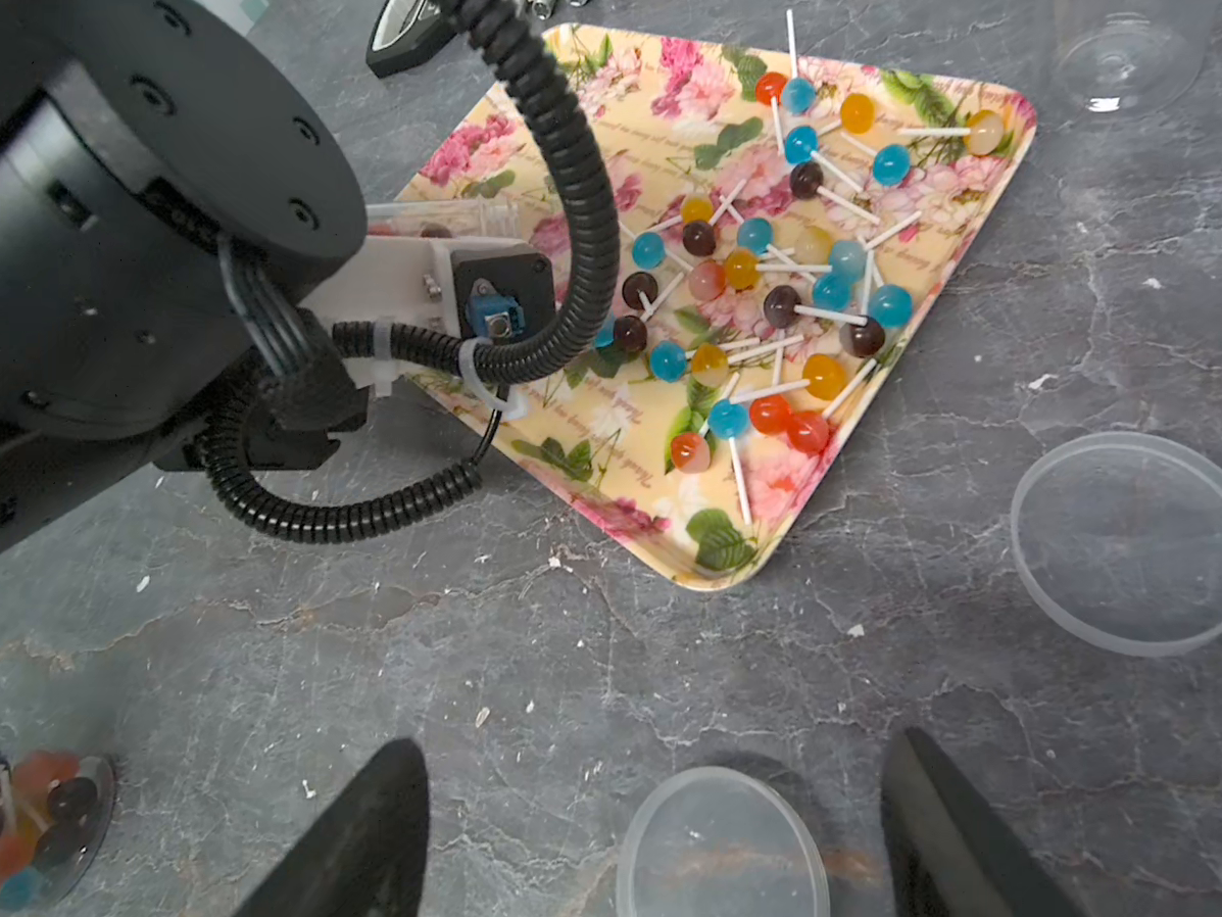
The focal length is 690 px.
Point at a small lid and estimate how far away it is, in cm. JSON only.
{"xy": [1135, 529], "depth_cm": 18.9}
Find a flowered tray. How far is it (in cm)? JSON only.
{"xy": [686, 137], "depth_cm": 33.6}
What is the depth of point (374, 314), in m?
0.210
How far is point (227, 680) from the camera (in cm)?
29.6
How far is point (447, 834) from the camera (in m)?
0.225
